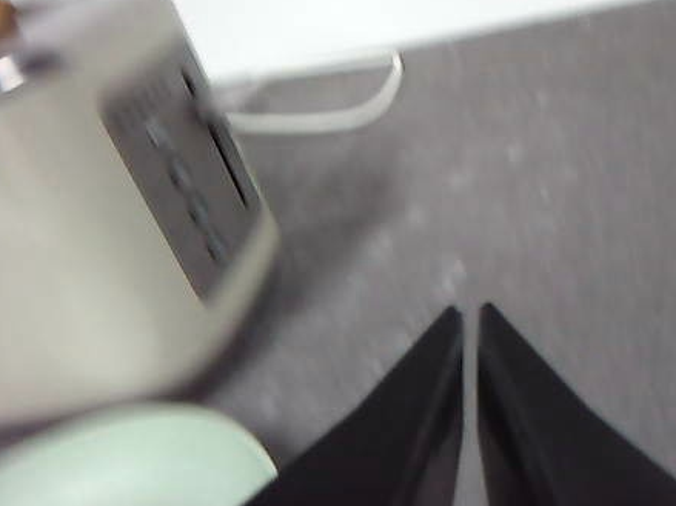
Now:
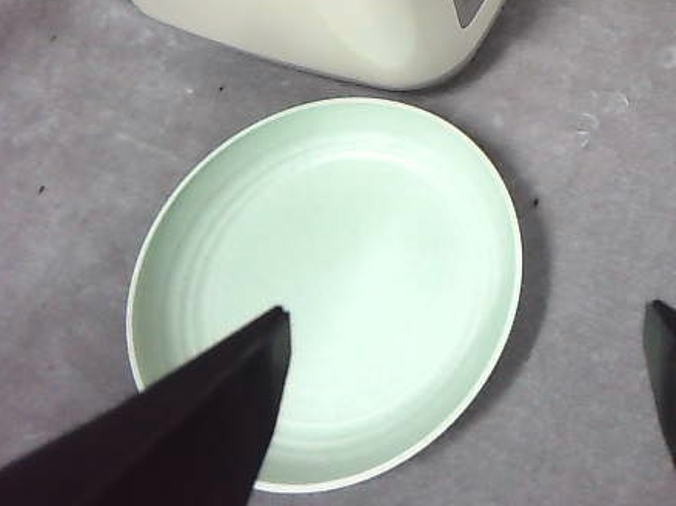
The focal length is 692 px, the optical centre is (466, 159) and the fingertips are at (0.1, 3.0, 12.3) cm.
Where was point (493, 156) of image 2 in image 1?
[263, 440]
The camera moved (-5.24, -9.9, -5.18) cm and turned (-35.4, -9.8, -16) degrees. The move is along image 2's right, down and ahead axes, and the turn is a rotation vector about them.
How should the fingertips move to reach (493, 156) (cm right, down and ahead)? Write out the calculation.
Match in image 1: (263, 440)
Lens distortion: small
Corrected for the turn = (263, 440) rotated by (35.4, 9.8, 16) degrees = (387, -49)
Shift in y = -49 - 156 = -205 px
Pixels from centre = -49 - 159 = -208 px
Depth = (focal length × move down - pixels from centre × move ahead) / shift = (692 × (-9.9) - (-208) × (-5.18)) / (-205) = (-6850.8 - 1077.44) / (-205) = -7928.24 / (-205) = 38.7 cm
Right of the camera = (x - centre x) × depth / focal length = (493 - 466) × 38.7 / 692 = 1.5 cm
Down from the camera = (y - centre y) × depth / focal length = (156 - 159) × 38.7 / 692 = -0.2 cm
Offset = (right, down, depth) - fingertips = (1.5, -0.2, 38.7) - (0.1, 3.0, 12.3) = (1.4, -3.2, 26.4) cm
Between the fingers? no
